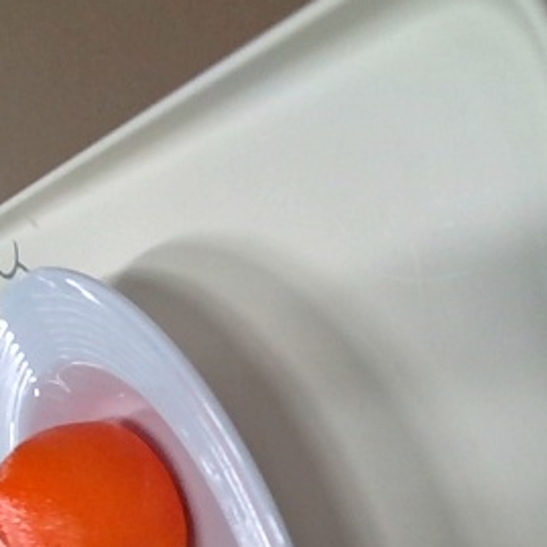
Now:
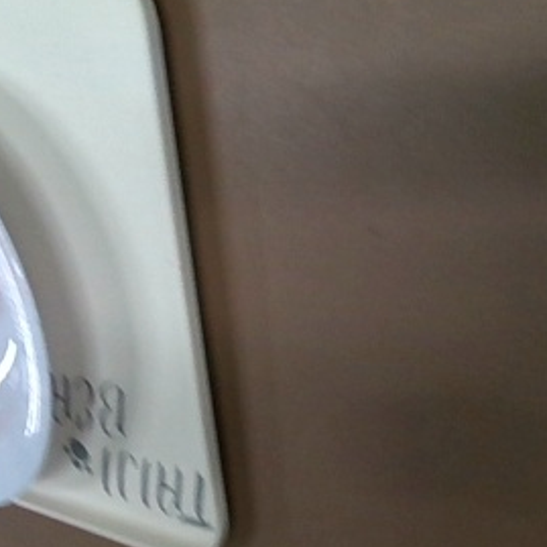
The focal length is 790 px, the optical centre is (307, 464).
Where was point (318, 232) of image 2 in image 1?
out of view
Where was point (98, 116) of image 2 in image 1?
[432, 284]
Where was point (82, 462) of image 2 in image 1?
out of view
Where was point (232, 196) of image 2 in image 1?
out of view
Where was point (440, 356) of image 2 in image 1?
out of view
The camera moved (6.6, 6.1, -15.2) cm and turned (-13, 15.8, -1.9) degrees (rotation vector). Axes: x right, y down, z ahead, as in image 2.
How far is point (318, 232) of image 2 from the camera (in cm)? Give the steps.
In image 1: out of view, so can't triangulate
Estimated depth ≈ 28.0 cm
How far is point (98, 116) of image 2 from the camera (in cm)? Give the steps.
In image 1: (432, 284)
Lens distortion: small
Without the rotation = (432, 284) rotated by (13, -15.8, 1.9) degrees = (223, 83)
Disparity in x = 223 − 98 = 125 px
Pixels from centre = 223 − 307 = -84 px
Depth = (focal length × move right − pixels from centre × move ahead) / disparity = (790 × 6.6 − (-84) × (-15.2)) / 125 = (5214 − 1276.8) / 125 = 3937.2 / 125 = 31.5 cm
